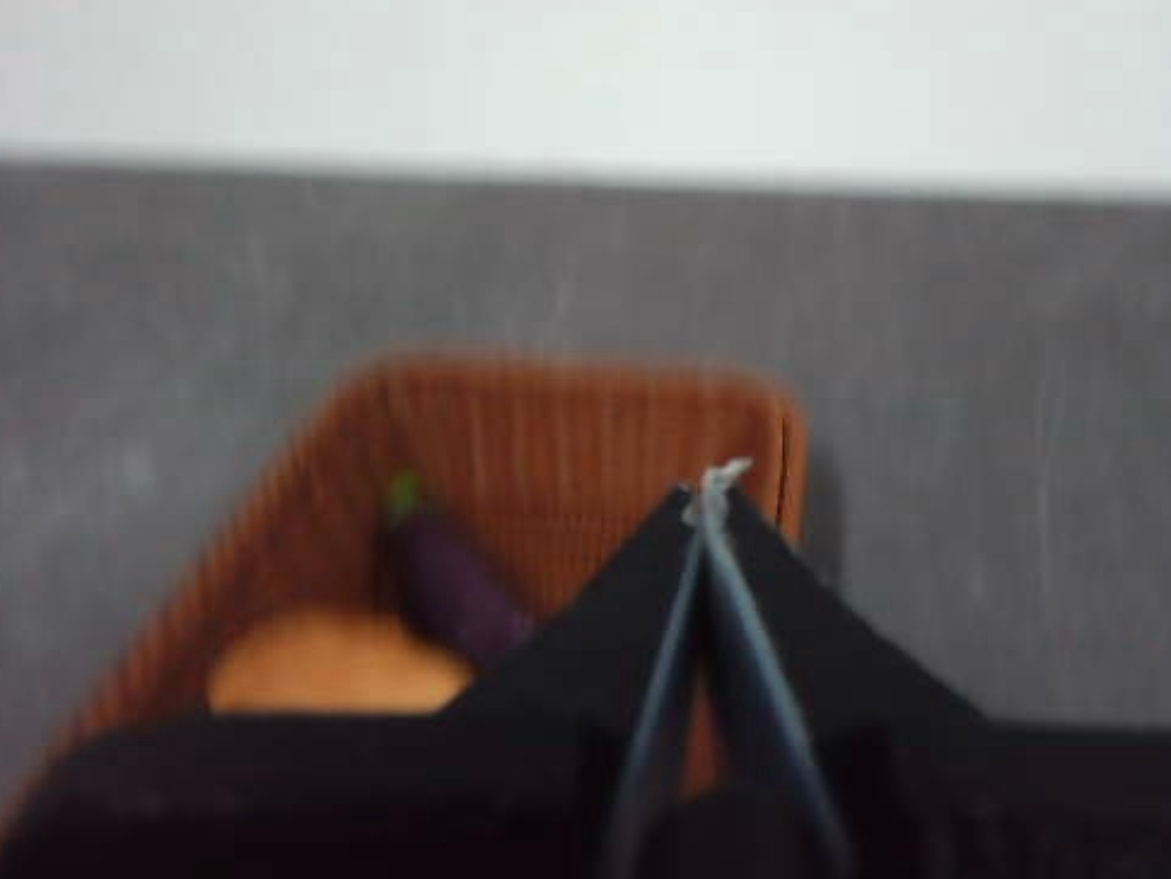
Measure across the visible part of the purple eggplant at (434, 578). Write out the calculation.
Real size ~ 3.1 cm
Endpoints: (399, 607), (472, 549)
Size in pixels = sqrt((472 - 399)**2 + (607 - 549)**2) = 93 px
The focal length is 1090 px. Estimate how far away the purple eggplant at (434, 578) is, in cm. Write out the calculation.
Depth = focal length * real size / size in pixels = 1090 * 3.1 / 93 = 36.3 cm
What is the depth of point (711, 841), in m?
0.085
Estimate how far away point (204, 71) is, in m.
0.762
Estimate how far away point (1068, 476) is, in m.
0.503
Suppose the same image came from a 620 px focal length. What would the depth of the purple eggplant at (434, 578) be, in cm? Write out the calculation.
Depth = focal length * real size / size in pixels = 620 * 3.1 / 93 = 20.7 cm
